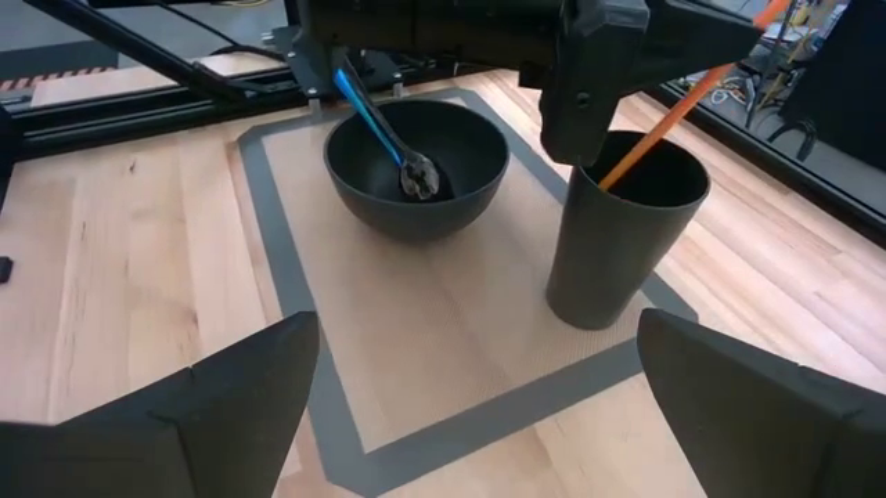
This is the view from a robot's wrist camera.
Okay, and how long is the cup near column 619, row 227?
14.0 cm.
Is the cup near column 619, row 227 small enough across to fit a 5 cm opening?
No.
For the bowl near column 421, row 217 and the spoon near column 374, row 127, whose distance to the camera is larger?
The spoon.
